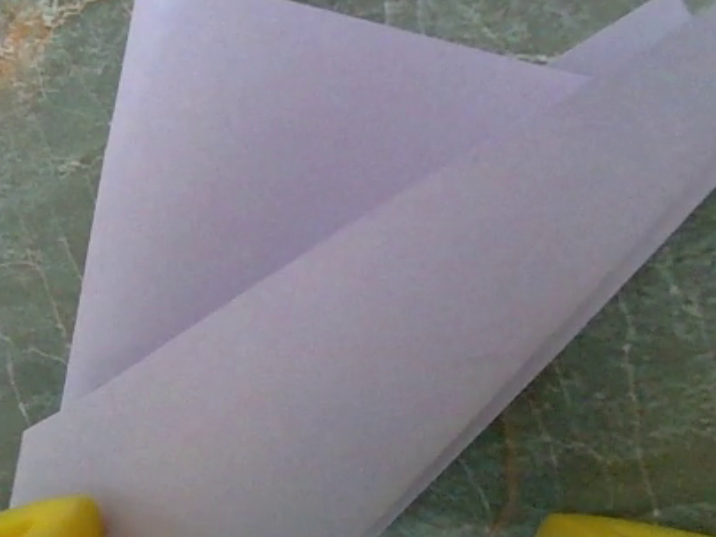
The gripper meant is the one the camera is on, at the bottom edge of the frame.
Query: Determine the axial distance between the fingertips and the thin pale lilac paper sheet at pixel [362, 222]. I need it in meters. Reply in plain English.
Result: The thin pale lilac paper sheet: 0.014m.
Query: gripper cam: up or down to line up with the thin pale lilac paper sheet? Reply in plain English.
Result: Up, in the camera frame.
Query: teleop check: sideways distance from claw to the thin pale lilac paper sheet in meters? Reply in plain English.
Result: Estimate: 0.004m to the right.
